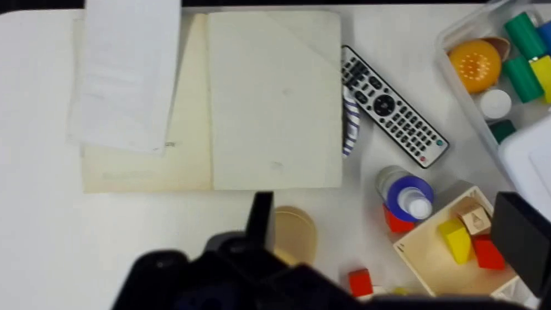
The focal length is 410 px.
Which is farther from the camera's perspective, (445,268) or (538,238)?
(445,268)

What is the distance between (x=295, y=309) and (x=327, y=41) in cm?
49.9

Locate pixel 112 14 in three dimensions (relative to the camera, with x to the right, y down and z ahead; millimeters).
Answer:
(-216, -187, 561)

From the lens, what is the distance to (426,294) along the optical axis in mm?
569

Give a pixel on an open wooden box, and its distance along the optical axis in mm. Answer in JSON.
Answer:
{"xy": [430, 259], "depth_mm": 566}

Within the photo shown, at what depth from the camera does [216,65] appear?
1.804ft

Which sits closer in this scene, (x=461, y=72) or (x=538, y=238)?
(x=538, y=238)

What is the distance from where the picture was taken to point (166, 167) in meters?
0.567

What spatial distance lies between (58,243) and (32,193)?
0.278ft

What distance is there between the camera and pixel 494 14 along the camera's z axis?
490 mm

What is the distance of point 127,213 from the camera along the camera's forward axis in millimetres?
618

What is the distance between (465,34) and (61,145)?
589 millimetres

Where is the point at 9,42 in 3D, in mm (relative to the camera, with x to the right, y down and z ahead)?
(-389, -164, 629)

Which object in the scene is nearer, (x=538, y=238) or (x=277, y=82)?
(x=538, y=238)

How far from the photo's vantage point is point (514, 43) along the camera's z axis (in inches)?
20.75

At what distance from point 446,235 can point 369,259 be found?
0.370ft

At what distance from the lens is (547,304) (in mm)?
80

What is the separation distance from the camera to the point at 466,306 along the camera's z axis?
9.1 centimetres
